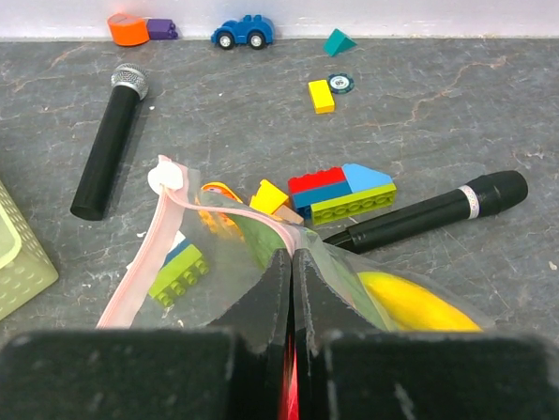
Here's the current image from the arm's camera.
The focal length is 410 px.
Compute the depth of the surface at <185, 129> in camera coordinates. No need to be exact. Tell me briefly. Approximately 0.55 metres.
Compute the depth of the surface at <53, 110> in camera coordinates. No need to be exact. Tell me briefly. Approximately 0.59 metres.
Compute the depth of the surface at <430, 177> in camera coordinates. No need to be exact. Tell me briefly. Approximately 0.48 metres.
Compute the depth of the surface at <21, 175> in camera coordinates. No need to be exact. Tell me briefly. Approximately 0.53 metres.
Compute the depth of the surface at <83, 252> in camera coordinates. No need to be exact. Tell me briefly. Approximately 0.47 metres.
